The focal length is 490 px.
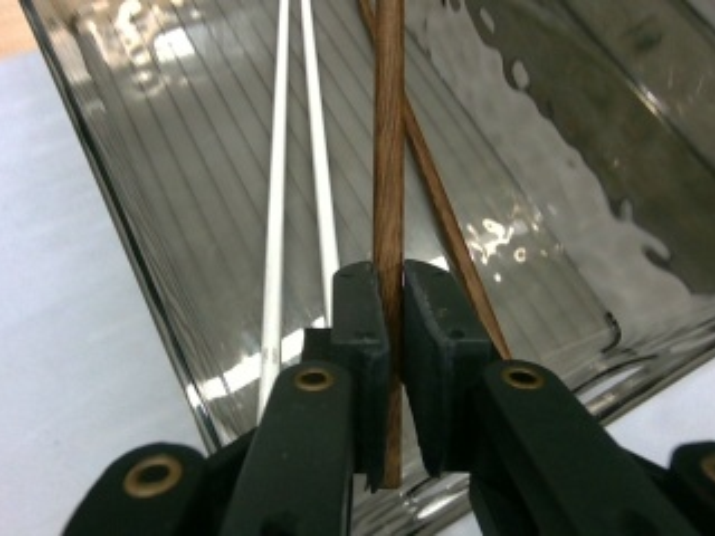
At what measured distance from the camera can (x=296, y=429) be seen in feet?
0.19

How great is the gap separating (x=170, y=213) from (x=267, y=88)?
0.07 metres

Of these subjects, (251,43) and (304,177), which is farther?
(251,43)

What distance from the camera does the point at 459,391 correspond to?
2.83 inches

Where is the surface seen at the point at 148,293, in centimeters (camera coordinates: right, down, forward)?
(-8.1, 1.0, 18.5)

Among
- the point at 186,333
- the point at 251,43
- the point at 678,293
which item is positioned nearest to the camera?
the point at 186,333

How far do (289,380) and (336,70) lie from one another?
19.8cm

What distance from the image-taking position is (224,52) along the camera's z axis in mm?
230

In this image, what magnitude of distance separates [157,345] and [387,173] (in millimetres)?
130

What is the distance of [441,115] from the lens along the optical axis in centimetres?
22.7

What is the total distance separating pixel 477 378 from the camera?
7.1 centimetres

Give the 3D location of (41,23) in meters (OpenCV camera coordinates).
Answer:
(-0.148, -0.115, 0.222)

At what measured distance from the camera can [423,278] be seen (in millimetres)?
90

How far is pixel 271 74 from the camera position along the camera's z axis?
0.748ft

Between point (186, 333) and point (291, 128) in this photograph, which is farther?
point (291, 128)

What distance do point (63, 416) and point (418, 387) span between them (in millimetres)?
148

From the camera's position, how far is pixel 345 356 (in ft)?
0.23
